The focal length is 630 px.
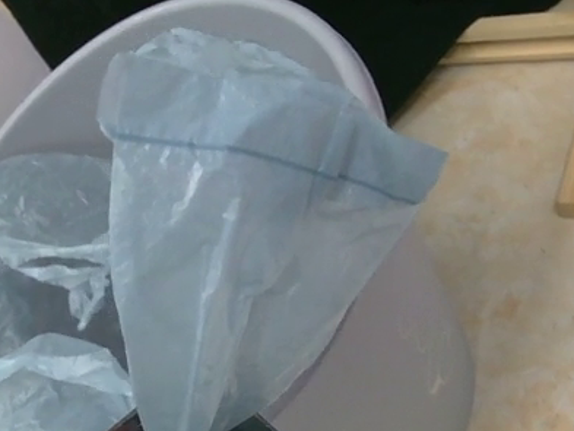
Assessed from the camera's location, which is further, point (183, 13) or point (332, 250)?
point (183, 13)

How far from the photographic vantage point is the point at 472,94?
548 mm

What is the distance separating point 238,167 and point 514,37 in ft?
1.573

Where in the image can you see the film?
(237, 254)

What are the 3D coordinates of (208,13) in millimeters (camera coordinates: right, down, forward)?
(-39, -95, 307)

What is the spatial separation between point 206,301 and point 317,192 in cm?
2.3

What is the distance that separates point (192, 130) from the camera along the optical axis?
0.091m

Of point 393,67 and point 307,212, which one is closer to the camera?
point 307,212

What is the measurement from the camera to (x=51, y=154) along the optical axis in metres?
0.357

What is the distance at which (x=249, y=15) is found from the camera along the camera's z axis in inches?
11.55

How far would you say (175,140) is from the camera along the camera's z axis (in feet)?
0.301

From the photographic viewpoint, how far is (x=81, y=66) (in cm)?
34.0

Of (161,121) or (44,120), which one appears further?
(44,120)

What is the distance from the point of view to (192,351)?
3.51 inches

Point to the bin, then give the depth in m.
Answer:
[390, 371], 0.298 m

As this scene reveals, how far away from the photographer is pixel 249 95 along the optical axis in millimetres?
90

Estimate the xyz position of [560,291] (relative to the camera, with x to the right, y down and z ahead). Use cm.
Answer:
(18.0, 5.2, 43.9)

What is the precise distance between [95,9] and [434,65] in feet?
0.896

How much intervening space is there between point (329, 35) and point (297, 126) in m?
0.174
